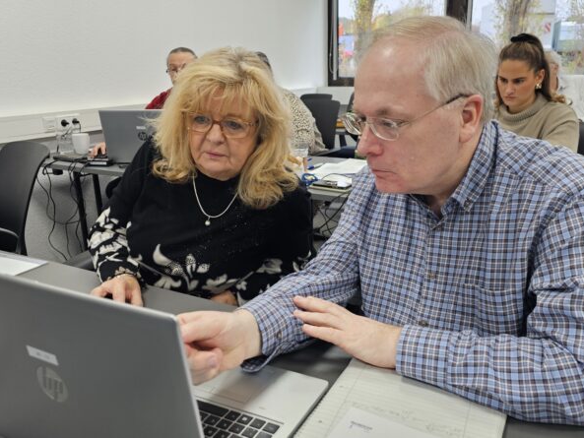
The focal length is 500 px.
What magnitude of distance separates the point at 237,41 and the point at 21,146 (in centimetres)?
284

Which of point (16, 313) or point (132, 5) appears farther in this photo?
point (132, 5)

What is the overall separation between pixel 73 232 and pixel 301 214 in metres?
2.54

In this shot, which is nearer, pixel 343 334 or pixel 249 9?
pixel 343 334

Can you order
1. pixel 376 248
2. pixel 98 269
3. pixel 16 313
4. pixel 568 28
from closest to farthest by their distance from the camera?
1. pixel 16 313
2. pixel 376 248
3. pixel 98 269
4. pixel 568 28

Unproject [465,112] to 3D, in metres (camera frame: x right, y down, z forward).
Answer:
(0.31, -0.19, 0.88)

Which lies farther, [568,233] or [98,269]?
[98,269]

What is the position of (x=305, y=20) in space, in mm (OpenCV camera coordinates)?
(150, -2116, 5331)

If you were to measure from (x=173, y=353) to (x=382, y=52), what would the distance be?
0.63 meters

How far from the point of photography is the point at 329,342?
34.1 inches

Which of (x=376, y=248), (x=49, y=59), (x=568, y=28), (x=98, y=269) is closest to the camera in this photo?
(x=376, y=248)

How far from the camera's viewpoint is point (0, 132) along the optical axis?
2798mm

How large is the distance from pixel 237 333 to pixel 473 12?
4.91m

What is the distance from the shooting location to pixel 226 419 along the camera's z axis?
714 mm

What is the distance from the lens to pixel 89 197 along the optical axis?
348 centimetres

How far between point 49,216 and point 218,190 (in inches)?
91.3

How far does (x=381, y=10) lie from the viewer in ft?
16.8

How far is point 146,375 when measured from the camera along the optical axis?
20.1 inches

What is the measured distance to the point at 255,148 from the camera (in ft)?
4.51

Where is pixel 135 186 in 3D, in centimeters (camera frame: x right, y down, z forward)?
(-44, -9, 143)

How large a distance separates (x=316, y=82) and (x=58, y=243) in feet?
11.2

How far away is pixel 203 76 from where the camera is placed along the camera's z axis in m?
1.27

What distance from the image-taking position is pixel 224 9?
4.28 meters
